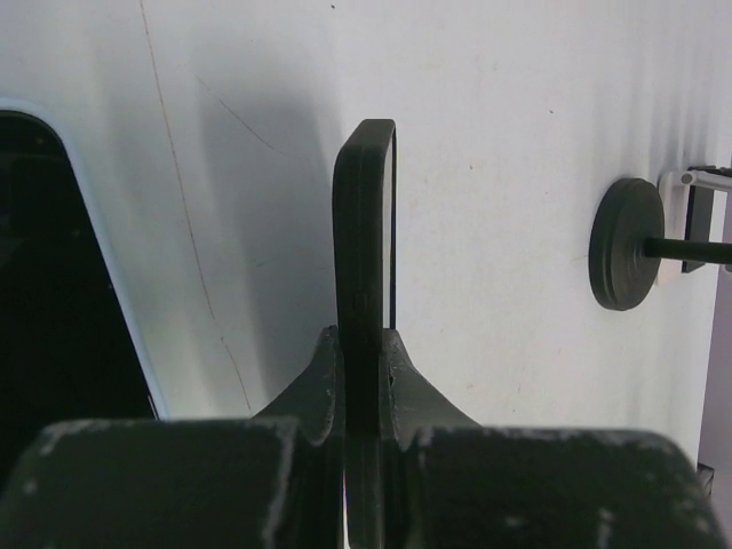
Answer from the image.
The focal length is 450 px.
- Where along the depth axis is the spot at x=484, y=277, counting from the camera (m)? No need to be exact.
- 0.27 m
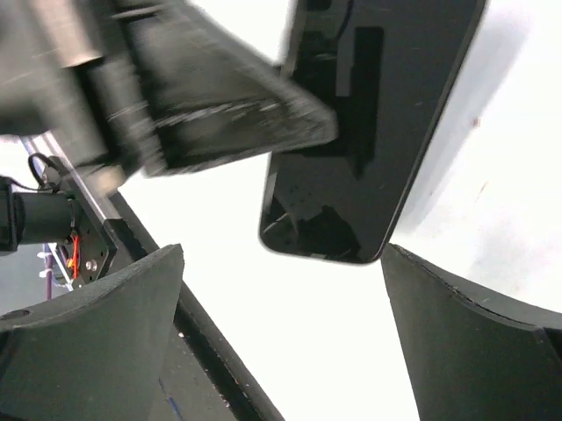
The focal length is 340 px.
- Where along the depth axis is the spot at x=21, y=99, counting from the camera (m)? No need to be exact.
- 0.12 m
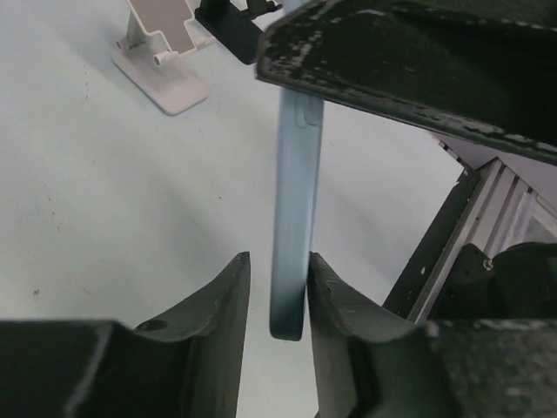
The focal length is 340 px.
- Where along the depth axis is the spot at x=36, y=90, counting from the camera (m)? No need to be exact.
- 0.35 m
